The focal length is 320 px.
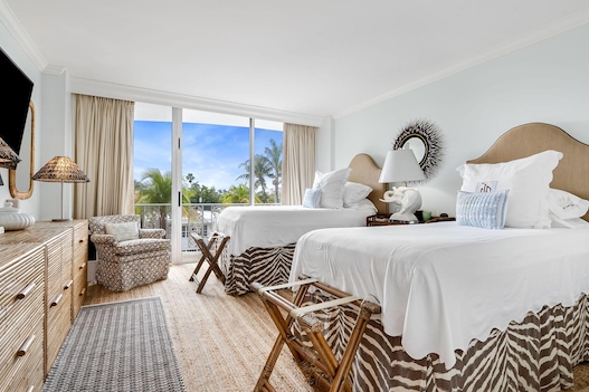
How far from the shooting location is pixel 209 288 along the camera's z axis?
11.8ft

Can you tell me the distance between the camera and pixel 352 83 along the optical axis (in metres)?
3.94

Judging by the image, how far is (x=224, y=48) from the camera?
9.99ft

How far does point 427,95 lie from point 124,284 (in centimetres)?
398

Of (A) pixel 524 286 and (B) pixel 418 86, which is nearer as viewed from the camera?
(A) pixel 524 286

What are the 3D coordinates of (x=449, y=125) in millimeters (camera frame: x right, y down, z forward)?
(1680, -759, 3461)

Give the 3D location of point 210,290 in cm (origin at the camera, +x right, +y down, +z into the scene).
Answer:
(-92, 105, 351)

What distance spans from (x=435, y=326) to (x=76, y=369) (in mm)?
2044

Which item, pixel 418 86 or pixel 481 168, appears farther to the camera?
pixel 418 86

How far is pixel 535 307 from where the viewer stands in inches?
62.7

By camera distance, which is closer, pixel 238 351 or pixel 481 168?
pixel 238 351

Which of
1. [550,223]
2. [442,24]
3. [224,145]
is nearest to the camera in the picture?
[550,223]

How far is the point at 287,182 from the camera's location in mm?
5458

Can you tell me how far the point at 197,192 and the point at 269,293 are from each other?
5058 millimetres

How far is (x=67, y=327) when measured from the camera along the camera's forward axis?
232 cm

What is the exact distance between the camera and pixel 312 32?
2754 mm

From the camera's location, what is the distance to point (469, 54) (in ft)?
10.3

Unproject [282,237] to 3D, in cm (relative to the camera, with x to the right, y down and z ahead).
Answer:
(-13, 46, 354)

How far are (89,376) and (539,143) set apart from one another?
361 centimetres

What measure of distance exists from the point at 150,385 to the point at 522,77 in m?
3.66

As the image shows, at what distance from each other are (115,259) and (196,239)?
0.84 metres

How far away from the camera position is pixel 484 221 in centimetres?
219

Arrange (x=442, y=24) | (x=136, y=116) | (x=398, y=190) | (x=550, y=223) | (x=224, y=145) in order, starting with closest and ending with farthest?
(x=550, y=223) < (x=442, y=24) < (x=398, y=190) < (x=136, y=116) < (x=224, y=145)
